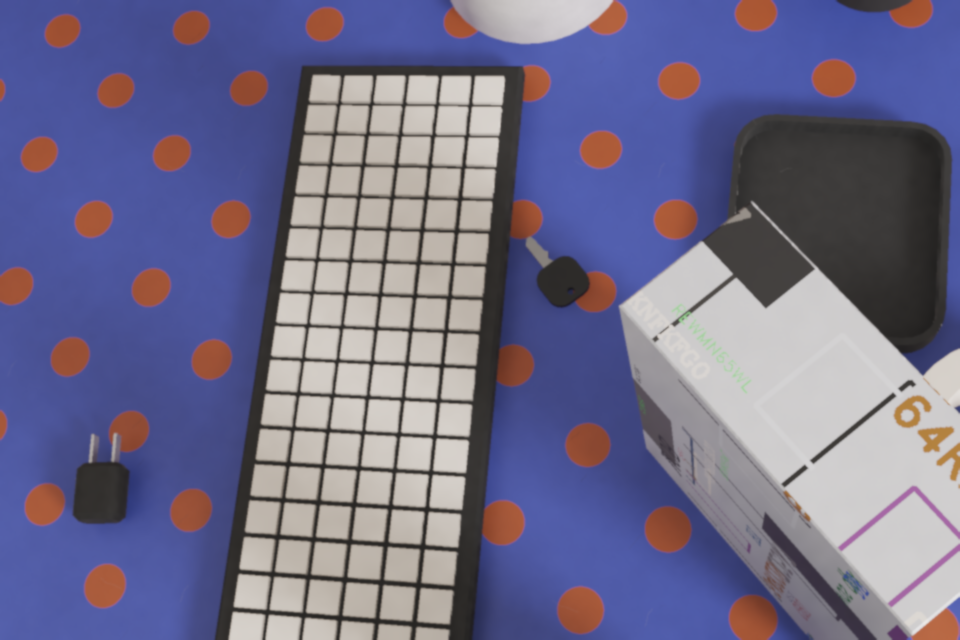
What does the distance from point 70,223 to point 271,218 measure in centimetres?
12.2

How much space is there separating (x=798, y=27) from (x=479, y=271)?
0.228 m

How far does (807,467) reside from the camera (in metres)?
0.454

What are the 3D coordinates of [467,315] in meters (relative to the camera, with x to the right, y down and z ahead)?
(-0.007, -0.002, 0.711)

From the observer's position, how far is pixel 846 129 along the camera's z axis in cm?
71.9

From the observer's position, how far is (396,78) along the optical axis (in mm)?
764

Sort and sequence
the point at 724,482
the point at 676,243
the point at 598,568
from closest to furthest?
the point at 724,482 → the point at 598,568 → the point at 676,243

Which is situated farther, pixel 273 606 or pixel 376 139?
pixel 376 139

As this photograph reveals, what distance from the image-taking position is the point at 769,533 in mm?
538

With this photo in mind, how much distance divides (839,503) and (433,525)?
273 mm

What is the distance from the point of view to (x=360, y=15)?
0.801 m

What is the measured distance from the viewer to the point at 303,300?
729 millimetres

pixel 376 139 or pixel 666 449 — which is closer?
pixel 666 449

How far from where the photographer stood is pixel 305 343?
724 mm

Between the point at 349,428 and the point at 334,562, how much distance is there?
0.228 feet

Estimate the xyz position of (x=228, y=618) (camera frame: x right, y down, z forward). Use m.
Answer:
(-0.127, 0.151, 0.682)

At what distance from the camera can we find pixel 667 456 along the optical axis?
64.2 cm
